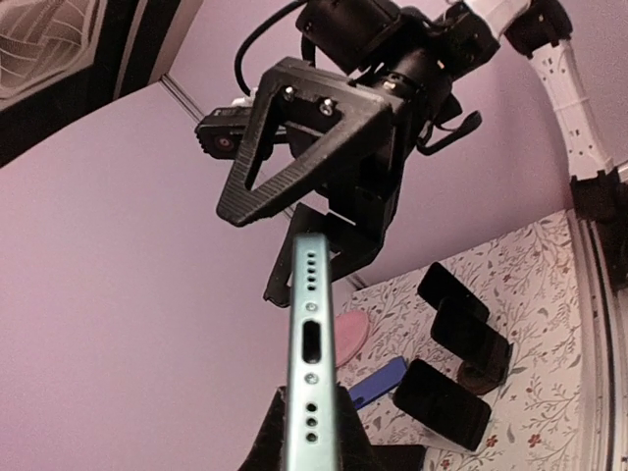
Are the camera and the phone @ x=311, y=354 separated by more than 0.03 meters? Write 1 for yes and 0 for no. 1
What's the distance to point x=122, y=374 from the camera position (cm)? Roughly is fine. 61 centimeters
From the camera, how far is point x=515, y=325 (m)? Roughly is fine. 0.47 meters
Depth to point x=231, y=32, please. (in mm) 736 millimeters
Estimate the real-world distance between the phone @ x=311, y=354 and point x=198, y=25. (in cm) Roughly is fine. 95 centimeters
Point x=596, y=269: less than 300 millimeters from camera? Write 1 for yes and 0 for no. 0
